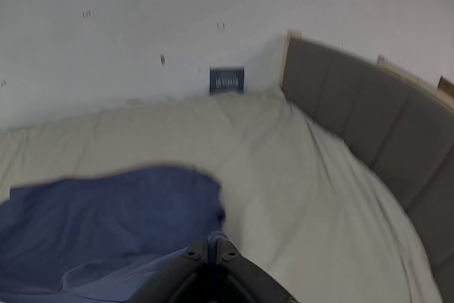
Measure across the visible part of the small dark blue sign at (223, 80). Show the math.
Real size ≈ 17.4 cm
Edges: (209, 81), (244, 80)
Size in pixels = sqrt((244 - 209)^2 + (81 - 80)^2) = 35 px
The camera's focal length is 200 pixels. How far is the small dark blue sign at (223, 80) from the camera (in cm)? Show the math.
Distance from the camera = focal length * real size / size in pixels = 200 * 17.4 / 35 = 99.4 cm
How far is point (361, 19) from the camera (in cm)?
77.6
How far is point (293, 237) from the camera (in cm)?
33.0
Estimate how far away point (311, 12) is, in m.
0.75
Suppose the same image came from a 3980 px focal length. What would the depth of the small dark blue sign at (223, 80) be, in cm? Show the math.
Distance from the camera = focal length * real size / size in pixels = 3980 * 17.4 / 35 = 1978.6 cm
